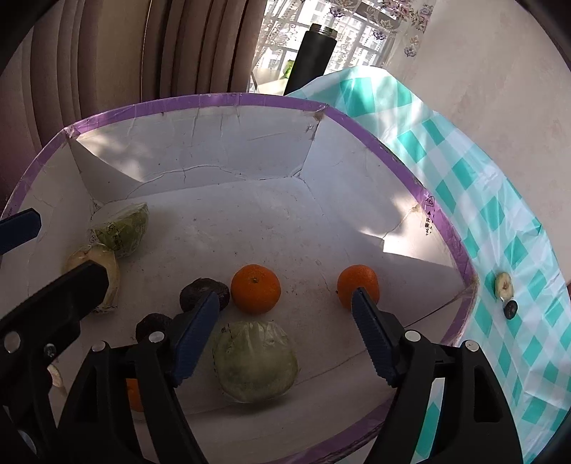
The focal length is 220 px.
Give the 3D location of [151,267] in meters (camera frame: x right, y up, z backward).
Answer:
(-0.132, -0.030, -0.182)

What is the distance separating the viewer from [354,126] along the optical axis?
20.8 cm

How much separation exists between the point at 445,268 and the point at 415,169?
0.241 metres

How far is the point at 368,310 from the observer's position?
9.1cm

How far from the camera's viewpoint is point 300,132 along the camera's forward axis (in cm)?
24.8

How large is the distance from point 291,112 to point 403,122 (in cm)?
22.8

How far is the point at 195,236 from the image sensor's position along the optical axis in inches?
8.50

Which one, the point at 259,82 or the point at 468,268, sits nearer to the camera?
the point at 468,268

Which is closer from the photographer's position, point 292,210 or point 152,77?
point 292,210

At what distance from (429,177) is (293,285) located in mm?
314

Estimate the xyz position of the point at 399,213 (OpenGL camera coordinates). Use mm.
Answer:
(105, 22, -187)

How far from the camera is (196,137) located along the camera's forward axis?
20.8 cm

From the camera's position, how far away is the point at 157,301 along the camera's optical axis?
166mm

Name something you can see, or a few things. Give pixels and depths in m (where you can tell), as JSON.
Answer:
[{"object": "wrapped green fruit", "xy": [254, 360], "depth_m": 0.129}, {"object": "teal checked tablecloth", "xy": [481, 200]}]

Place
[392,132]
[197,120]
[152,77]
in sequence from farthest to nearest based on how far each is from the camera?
[152,77] > [392,132] > [197,120]

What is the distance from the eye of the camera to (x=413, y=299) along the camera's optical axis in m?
0.171

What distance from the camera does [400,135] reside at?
329mm

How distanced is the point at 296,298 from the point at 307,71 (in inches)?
16.04
